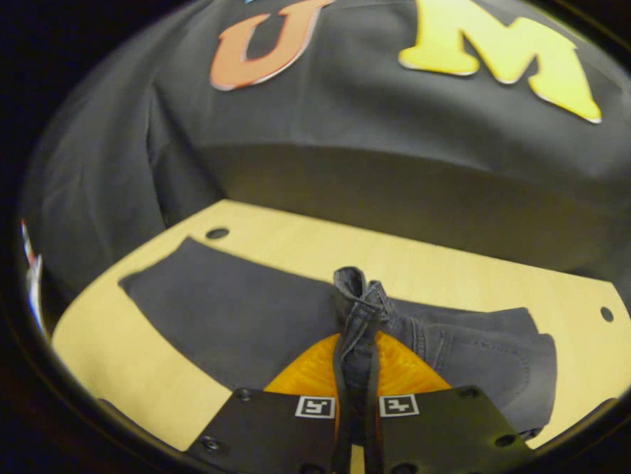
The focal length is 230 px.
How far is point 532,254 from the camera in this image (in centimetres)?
32.9

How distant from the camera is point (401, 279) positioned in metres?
0.380

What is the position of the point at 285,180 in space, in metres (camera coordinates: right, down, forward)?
(-0.075, -0.154, 0.529)

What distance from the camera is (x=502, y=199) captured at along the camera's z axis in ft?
0.989

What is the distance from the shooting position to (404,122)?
0.321 metres

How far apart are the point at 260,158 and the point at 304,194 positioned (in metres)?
0.159

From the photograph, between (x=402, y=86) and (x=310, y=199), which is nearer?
(x=402, y=86)

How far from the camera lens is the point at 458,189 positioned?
13.46 inches

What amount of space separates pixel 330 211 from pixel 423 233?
21.9cm

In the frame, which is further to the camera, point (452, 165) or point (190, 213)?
point (190, 213)

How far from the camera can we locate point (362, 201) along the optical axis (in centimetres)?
46.7

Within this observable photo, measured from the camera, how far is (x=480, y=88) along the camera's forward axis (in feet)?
0.706

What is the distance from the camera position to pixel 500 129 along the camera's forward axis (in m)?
0.235

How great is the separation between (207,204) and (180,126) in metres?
0.317

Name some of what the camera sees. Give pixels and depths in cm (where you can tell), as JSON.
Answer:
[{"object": "jeans", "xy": [239, 320]}, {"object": "waistband", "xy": [359, 300]}, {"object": "bench", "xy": [466, 279], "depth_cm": 36.5}]

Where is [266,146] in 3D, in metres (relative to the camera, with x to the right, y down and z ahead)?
(-0.125, -0.242, 0.493)

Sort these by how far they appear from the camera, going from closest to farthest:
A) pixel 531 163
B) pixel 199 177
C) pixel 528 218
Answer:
pixel 531 163, pixel 528 218, pixel 199 177

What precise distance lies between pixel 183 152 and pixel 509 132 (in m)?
0.836
